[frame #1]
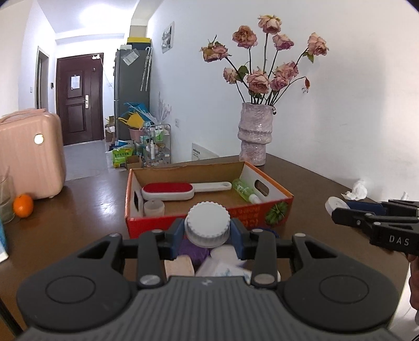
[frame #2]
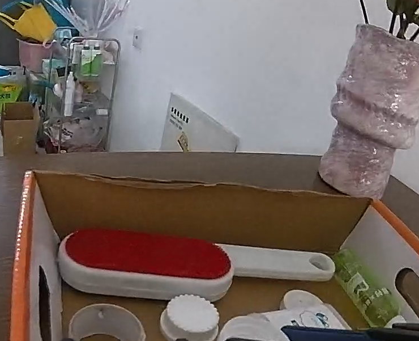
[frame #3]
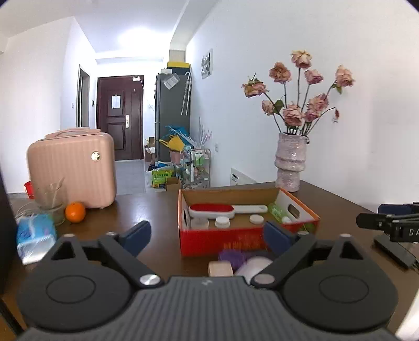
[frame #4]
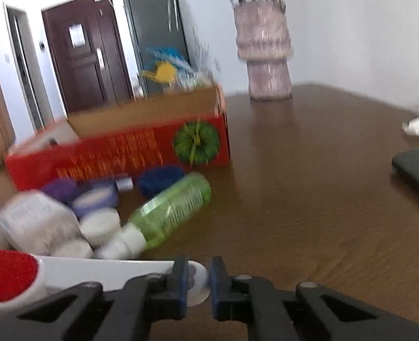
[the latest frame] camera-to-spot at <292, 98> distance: 67.4 cm
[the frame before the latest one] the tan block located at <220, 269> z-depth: 31.3 cm
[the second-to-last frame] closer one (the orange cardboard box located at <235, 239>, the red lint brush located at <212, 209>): the orange cardboard box
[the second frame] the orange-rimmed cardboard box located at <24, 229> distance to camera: 22.1 cm
